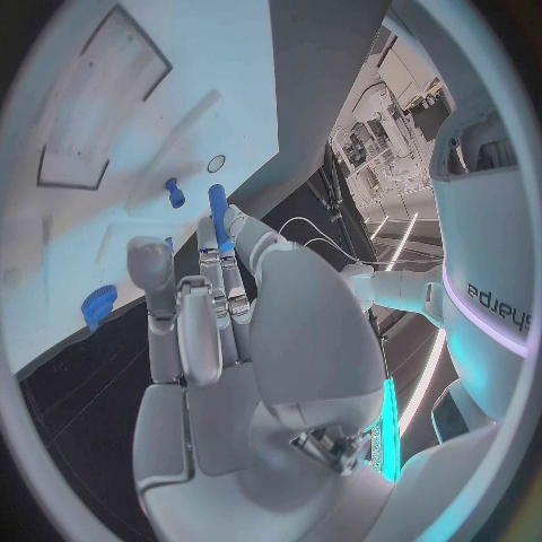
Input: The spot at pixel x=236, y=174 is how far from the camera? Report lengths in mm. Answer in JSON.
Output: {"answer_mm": 195}
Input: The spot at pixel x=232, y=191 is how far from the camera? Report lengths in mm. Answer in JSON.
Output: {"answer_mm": 231}
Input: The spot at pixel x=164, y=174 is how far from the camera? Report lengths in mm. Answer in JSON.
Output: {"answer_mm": 101}
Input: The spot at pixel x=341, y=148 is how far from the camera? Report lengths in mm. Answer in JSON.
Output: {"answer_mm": 2782}
